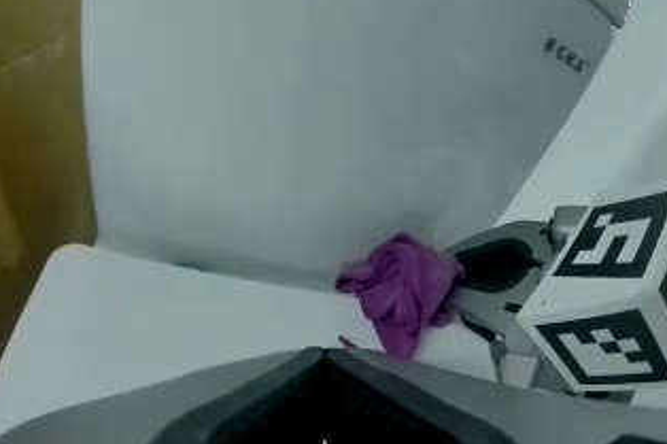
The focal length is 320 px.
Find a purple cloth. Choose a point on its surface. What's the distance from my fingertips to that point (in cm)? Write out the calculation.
Where the fingertips would meet: at (343, 338), depth ≈ 11.0 cm
Purple cloth: at (406, 279), depth ≈ 21.9 cm
Forward = object depth - fingertip depth = 21.9 - 11.0 = 10.9 cm
Right of the fingertips ≈ 5.3 cm
Down from the fingertips ≈ 0.9 cm
Straight-line distance = sqrt(forward^2 + right^2 + down^2) = sqrt(10.9^2 + 5.3^2 + 0.9^2) = 12.2 cm
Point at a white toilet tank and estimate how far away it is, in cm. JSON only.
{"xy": [340, 43], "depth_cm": 17.5}
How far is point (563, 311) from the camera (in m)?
0.112
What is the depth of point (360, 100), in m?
0.197
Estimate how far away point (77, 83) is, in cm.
31.8
